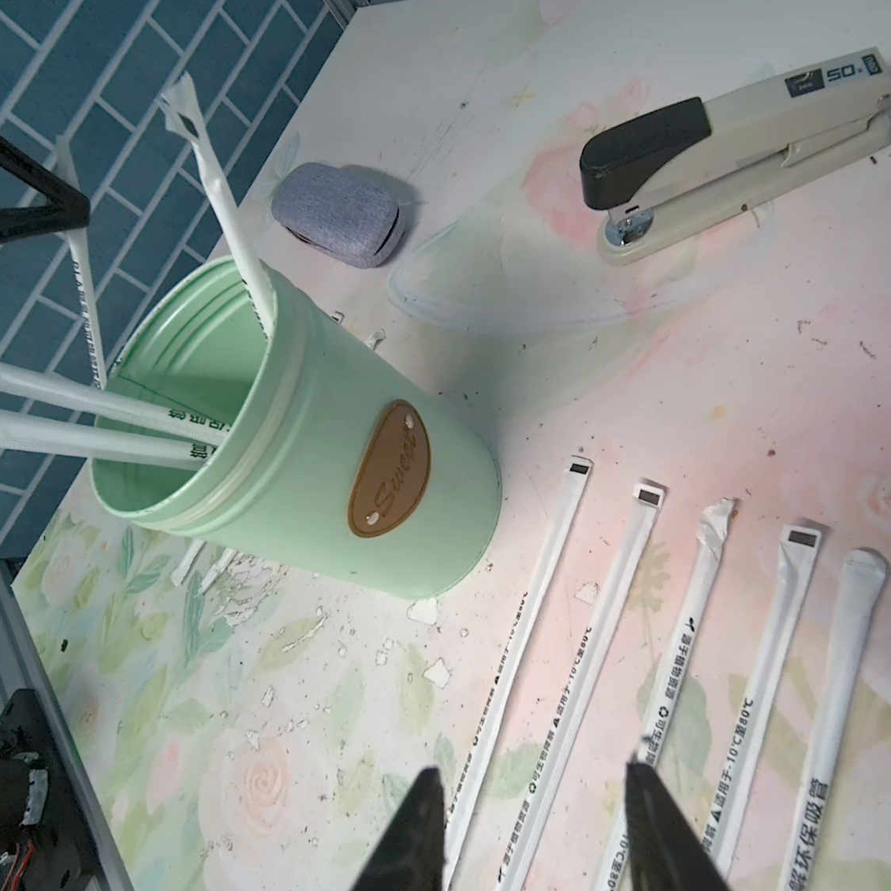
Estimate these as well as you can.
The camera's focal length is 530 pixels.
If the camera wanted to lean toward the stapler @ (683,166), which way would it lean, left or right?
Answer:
Right
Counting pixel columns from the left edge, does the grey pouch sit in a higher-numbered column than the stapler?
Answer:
No
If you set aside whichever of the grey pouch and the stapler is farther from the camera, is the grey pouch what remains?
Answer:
No
